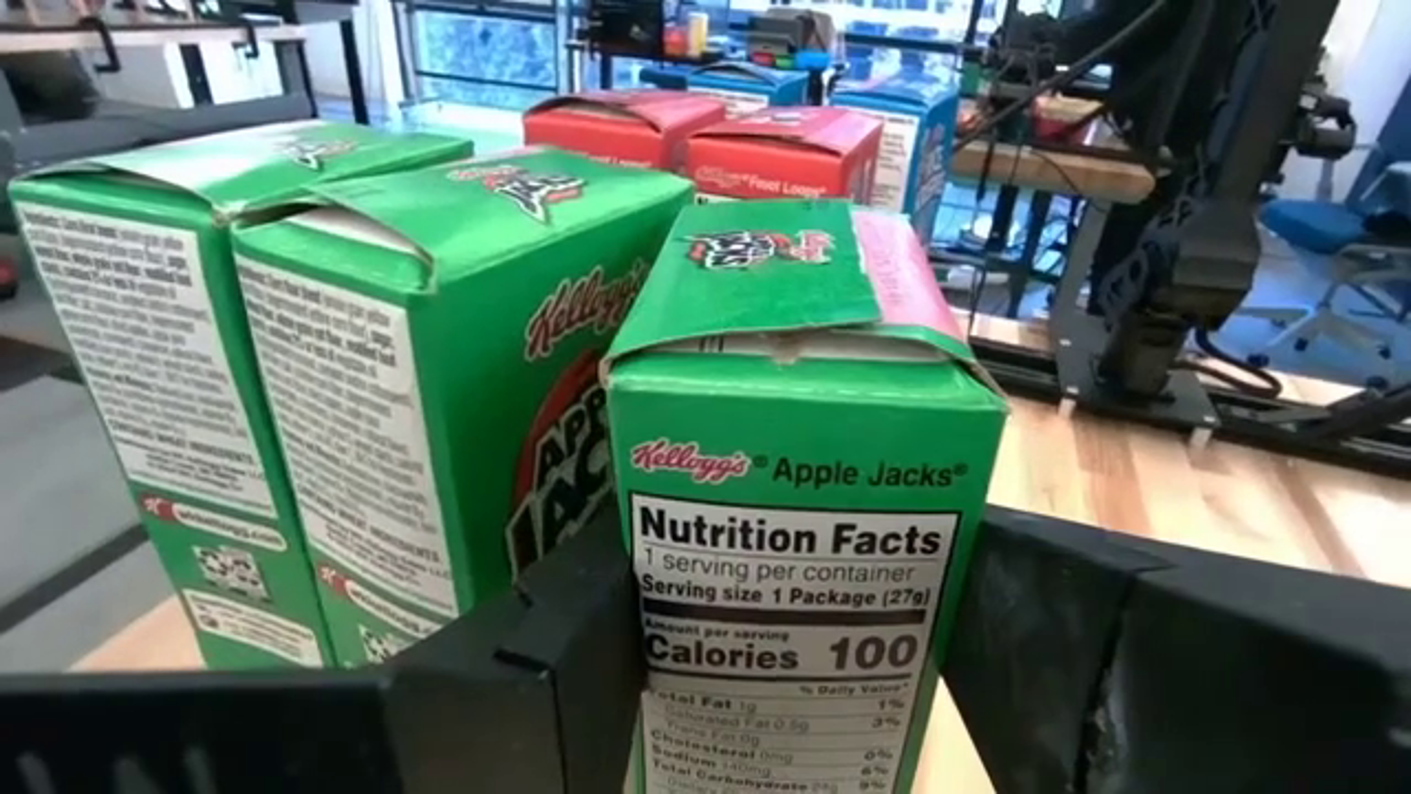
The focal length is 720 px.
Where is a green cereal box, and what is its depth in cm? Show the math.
Location: (794, 486)
Opposite edges: (616, 496), (986, 496)
Apparent size = 986 - 616 = 370 px
True size ≈ 4.1 cm
Distance from the camera = focal length * true size / apparent size = 720 * 4.1 / 370 = 8.0 cm
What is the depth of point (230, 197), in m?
0.114
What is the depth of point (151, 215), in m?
0.116
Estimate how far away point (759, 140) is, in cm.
19.3
